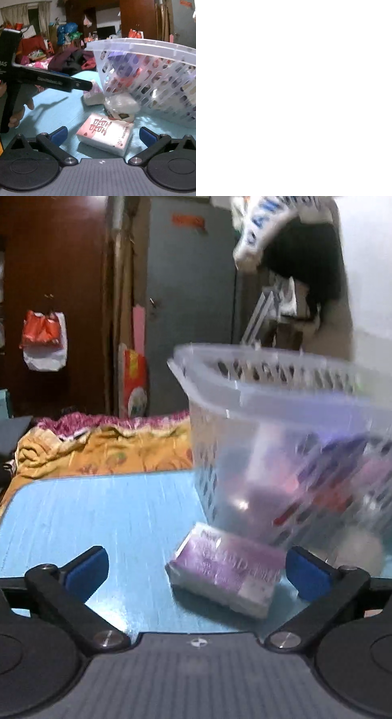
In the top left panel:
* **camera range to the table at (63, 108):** 248 millimetres.
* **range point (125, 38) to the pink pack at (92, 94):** 215 millimetres.
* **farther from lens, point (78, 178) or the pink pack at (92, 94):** The pink pack at (92, 94).
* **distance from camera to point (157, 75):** 147 millimetres.
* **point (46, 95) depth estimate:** 310 millimetres.
